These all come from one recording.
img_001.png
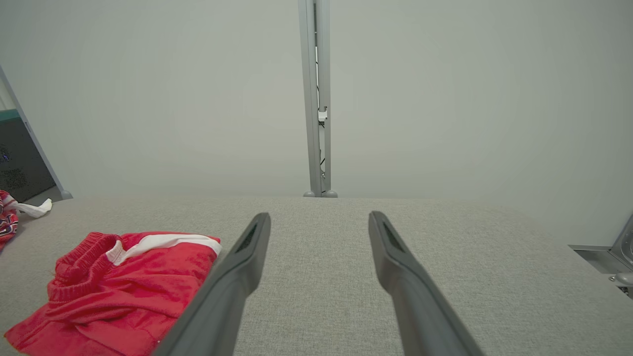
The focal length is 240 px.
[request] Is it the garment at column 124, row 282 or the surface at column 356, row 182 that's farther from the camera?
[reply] surface at column 356, row 182
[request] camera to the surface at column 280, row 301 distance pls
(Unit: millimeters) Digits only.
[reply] 260
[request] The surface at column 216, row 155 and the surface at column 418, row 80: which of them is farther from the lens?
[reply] surface at column 216, row 155
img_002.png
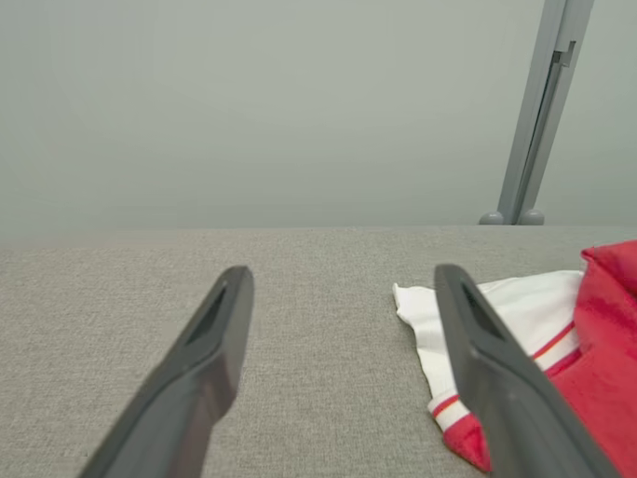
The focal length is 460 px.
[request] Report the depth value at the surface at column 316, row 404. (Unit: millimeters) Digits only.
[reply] 241
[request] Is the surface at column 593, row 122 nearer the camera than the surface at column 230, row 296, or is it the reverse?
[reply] surface at column 230, row 296
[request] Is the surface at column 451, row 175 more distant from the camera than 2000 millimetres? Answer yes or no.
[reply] No.
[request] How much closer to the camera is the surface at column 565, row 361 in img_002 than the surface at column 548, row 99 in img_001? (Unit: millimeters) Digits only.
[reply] 365
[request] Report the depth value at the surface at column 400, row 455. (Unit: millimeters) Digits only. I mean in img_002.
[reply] 214
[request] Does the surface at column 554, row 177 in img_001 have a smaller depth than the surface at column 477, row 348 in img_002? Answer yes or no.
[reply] No.
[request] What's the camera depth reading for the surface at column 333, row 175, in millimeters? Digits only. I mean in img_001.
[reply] 779
